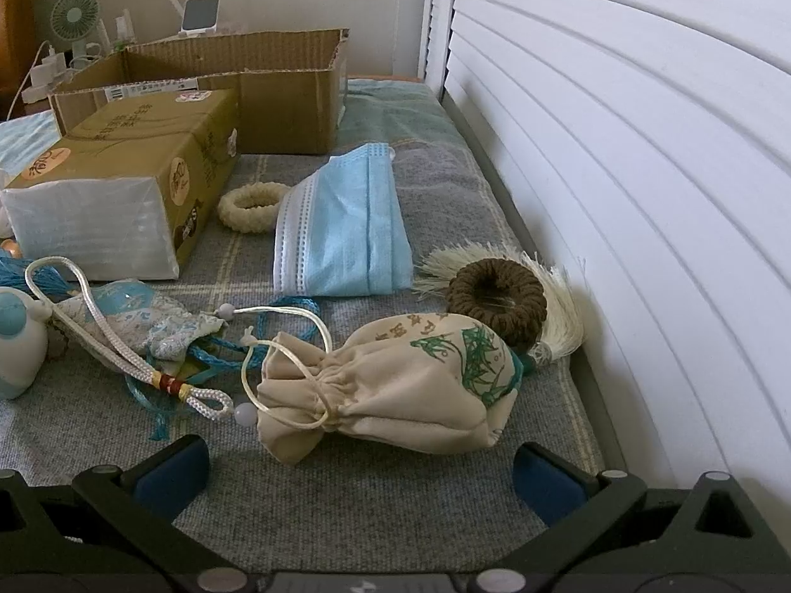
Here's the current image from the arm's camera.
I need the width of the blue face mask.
0.057 m

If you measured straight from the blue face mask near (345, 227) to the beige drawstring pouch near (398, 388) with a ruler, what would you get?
0.101 m

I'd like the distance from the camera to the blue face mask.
0.204 m

